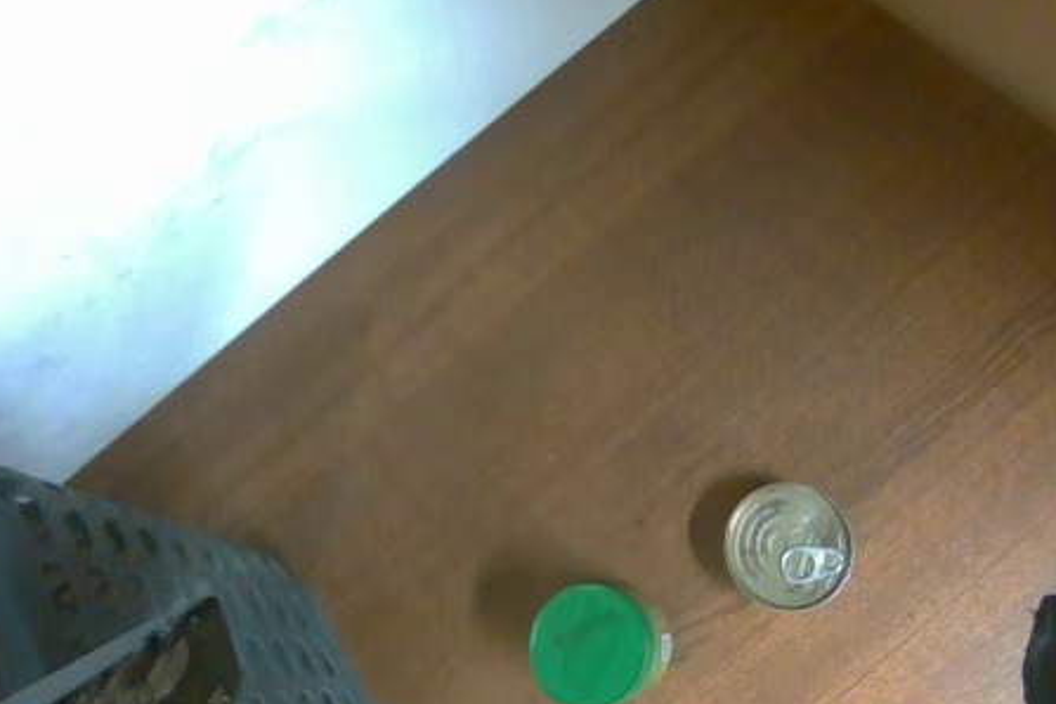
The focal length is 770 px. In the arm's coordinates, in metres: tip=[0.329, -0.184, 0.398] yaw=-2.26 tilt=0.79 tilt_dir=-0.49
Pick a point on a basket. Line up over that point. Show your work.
Basket: pixel (31, 568)
Spot straight below the gripper: (770, 628)
Error right in the picture ≈ -0.273 m
Error up in the picture ≈ 0.020 m
Picture right, in the arm's axes = (cos(yaw), sin(yaw)) = (cos(-2.26), sin(-2.26)) = (-0.636, -0.772)
Picture up, in the arm's axes = (-sin(yaw), cos(yaw)) = (0.772, -0.636)
Move = error right × picture right + error up × picture up = -0.273 × (-0.636, -0.772) + 0.020 × (0.772, -0.636) = (0.189, 0.198) m
Goal = tip + move = (0.329, -0.184) + (0.189, 0.198) = (0.518, 0.014) m
Length of the move = √(0.189² + 0.198²) = 0.274 m
Lined up already (within 0.02 m)? 0.274 ≥ 0.02, so no
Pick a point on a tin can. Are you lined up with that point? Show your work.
Tin can: pixel (787, 525)
Spot straight below the gripper: (770, 628)
Error right in the picture ≈ 0.015 m
Error up in the picture ≈ 0.059 m
Picture right, in the arm's axes = (cos(yaw), sin(yaw)) = (cos(-2.26), sin(-2.26)) = (-0.636, -0.772)
Picture up, in the arm's axes = (-sin(yaw), cos(yaw)) = (0.772, -0.636)
Move = error right × picture right + error up × picture up = 0.015 × (-0.636, -0.772) + 0.059 × (0.772, -0.636) = (0.036, -0.049) m
Goal = tip + move = (0.329, -0.184) + (0.036, -0.049) = (0.365, -0.233) m
Length of the move = √(0.036² + (-0.049)²) = 0.061 m
Lined up (within 0.02 m)? 0.061 ≥ 0.02, so no
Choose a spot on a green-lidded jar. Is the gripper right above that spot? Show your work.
Green-lidded jar: pixel (603, 643)
Spot straight below the gripper: (770, 628)
Error right in the picture ≈ -0.085 m
Error up in the picture ≈ -0.008 m
Picture right, in the arm's axes = (cos(yaw), sin(yaw)) = (cos(-2.26), sin(-2.26)) = (-0.636, -0.772)
Picture up, in the arm's axes = (-sin(yaw), cos(yaw)) = (0.772, -0.636)
Move = error right × picture right + error up × picture up = -0.085 × (-0.636, -0.772) + (-0.008) × (0.772, -0.636) = (0.048, 0.071) m
Goal = tip + move = (0.329, -0.184) + (0.048, 0.071) = (0.377, -0.113) m
Length of the move = √(0.048² + 0.071²) = 0.086 m
Lined up (within 0.02 m)? 0.086 ≥ 0.02, so no
